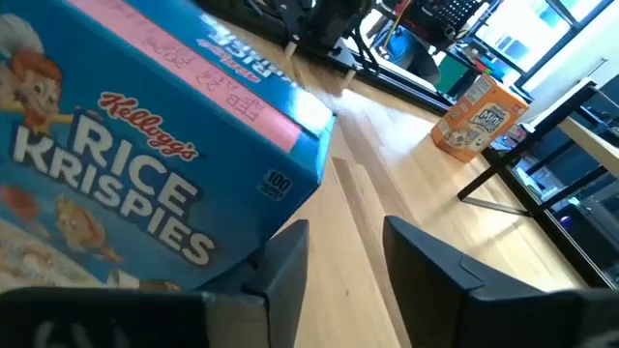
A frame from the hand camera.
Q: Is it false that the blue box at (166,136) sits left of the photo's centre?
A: no
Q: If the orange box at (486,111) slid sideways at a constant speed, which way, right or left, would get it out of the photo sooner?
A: right
